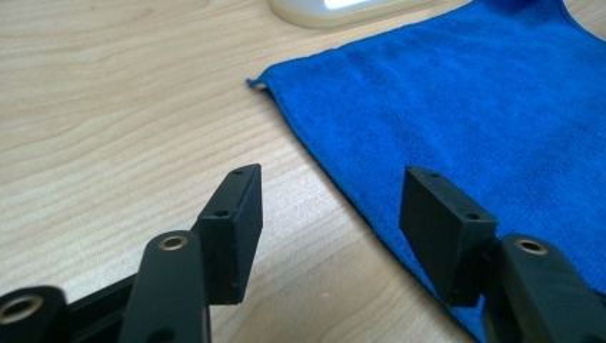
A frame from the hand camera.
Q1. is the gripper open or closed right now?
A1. it's open

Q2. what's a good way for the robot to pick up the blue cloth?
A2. pinch a bit of the fabric near an edge or corner and lift it slowly.

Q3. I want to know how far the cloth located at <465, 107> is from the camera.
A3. ~0.193 m

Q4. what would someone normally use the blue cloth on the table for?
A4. it's normally used for wiping or drying things.

